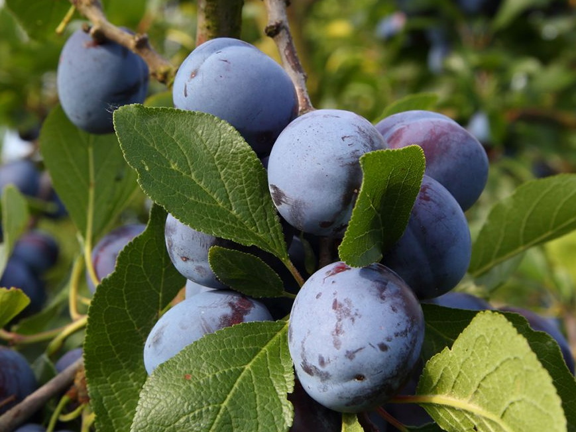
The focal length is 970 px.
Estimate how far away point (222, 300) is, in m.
0.261
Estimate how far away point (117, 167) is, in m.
0.375
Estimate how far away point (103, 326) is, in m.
0.280
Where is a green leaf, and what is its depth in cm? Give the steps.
Pixel: (201, 173)
Edges: (120, 107), (286, 252)
Apparent span = √((286 - 120)² + (252 - 107)²) = 220 px
Real span ≈ 5.8 cm
Distance from the camera = focal length · real span / apparent span = 970 · 5.8 / 220 = 25.6 cm
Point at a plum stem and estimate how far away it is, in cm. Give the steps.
Pixel: (75, 287)
Edges: (72, 319), (78, 256)
Apparent span = √((78 - 72)² + (319 - 256)²) = 63 px
Real span ≈ 2.5 cm
Distance from the camera = focal length · real span / apparent span = 970 · 2.5 / 63 = 38.5 cm
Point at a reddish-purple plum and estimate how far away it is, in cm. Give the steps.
Pixel: (354, 336)
Edges: (343, 411), (368, 266)
Apparent span = √((368 - 343)² + (411 - 266)²) = 147 px
Real span ≈ 3.6 cm
Distance from the camera = focal length · real span / apparent span = 970 · 3.6 / 147 = 23.8 cm
